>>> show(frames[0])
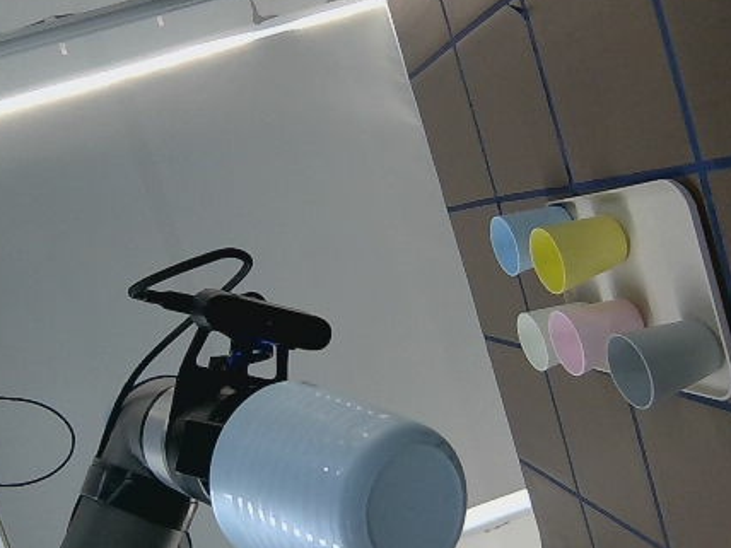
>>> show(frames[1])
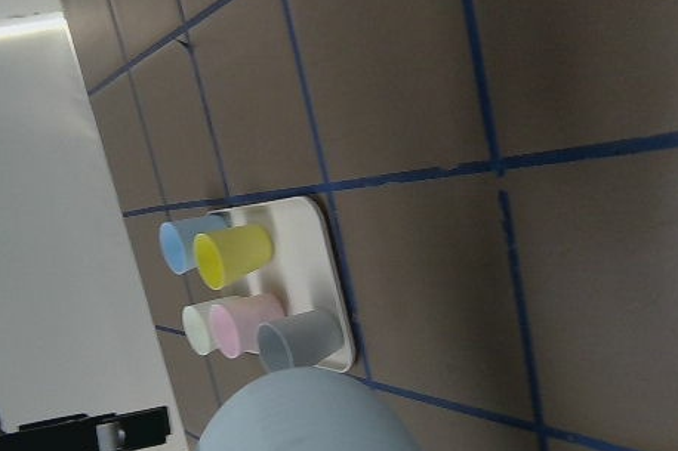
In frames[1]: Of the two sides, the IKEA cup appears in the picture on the left.
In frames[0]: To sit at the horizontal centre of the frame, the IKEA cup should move left.
